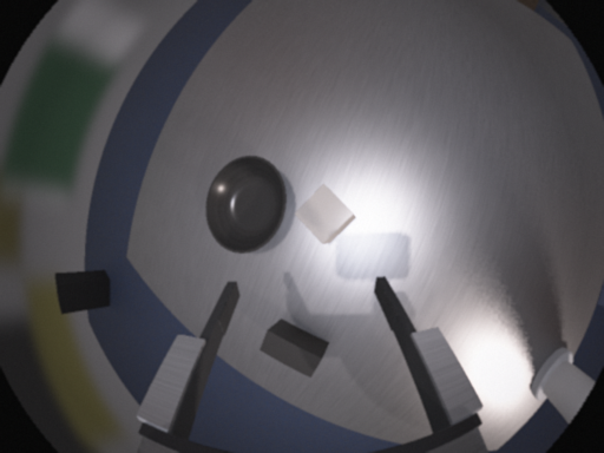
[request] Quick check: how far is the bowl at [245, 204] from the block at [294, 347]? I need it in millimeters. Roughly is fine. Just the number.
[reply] 170
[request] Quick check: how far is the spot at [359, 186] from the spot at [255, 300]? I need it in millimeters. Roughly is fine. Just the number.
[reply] 178
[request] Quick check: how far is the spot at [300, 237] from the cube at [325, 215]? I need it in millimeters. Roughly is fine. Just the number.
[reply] 55
